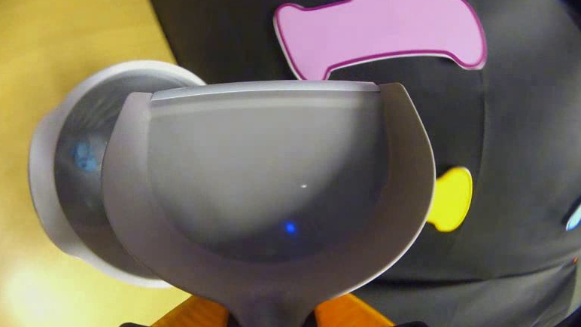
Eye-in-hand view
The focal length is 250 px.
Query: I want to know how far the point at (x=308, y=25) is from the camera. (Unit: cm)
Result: Close to 30.4 cm.
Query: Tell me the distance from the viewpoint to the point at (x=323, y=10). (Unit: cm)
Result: Approximately 28.0 cm.
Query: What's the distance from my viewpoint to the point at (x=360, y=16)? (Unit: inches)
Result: The point at (x=360, y=16) sits about 10.5 in away.
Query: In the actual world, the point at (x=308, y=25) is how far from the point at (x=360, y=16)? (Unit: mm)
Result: roughly 80 mm
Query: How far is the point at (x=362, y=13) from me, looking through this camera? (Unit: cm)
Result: Its depth is about 26.1 cm.
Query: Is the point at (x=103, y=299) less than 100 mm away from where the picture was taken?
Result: no
